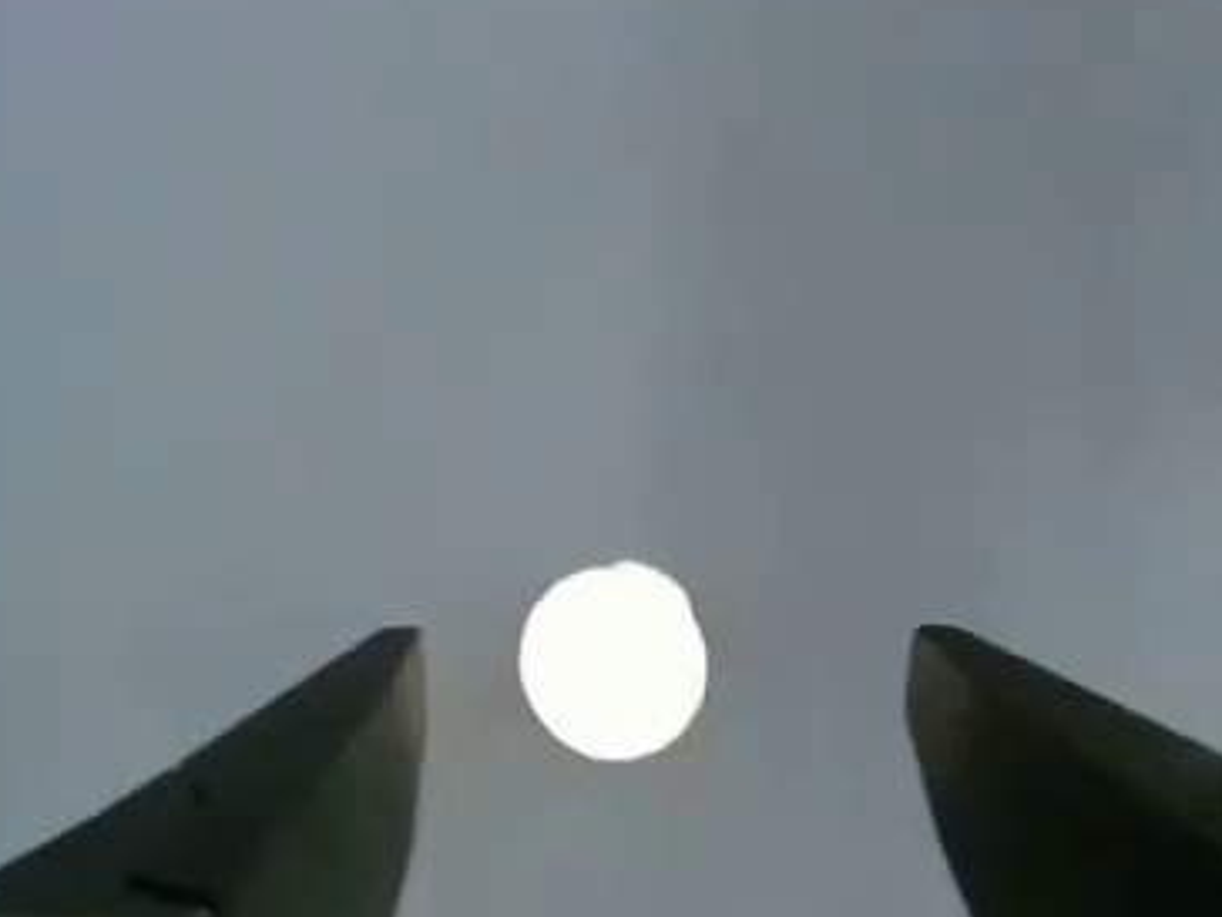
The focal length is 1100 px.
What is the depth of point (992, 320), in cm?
22.2
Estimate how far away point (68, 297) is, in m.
0.226
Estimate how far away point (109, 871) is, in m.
0.060
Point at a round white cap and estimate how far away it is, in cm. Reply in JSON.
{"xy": [612, 660], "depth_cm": 15.5}
